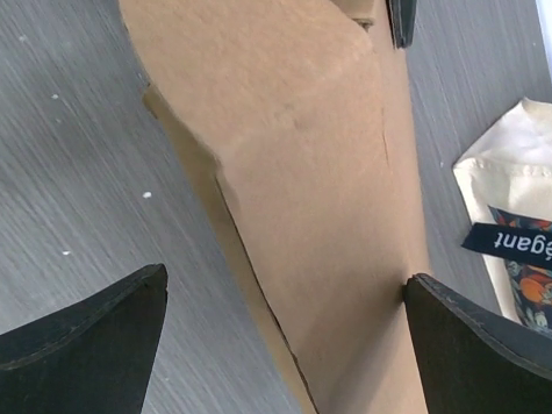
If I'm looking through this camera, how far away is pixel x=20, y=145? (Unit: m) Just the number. 0.270
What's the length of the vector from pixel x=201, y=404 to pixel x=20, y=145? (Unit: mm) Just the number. 221
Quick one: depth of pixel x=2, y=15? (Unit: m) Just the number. 0.261
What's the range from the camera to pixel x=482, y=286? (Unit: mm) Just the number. 524
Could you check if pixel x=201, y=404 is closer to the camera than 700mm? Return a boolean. true
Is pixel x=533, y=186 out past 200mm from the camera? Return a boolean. true
